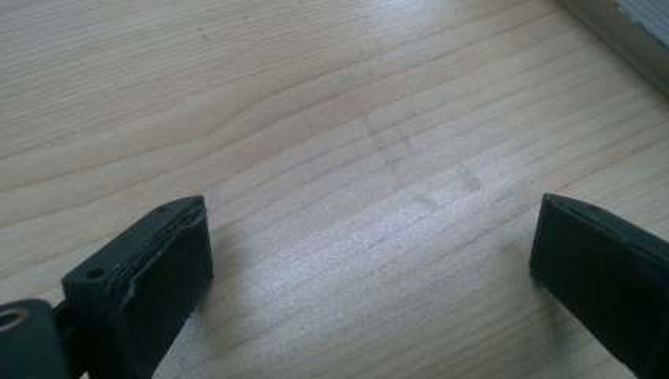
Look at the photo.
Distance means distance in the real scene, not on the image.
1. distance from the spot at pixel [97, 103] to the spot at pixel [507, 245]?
~149mm
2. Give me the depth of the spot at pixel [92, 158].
~116mm
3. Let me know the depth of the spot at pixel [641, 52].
~122mm
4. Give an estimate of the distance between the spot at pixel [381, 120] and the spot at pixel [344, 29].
~46mm
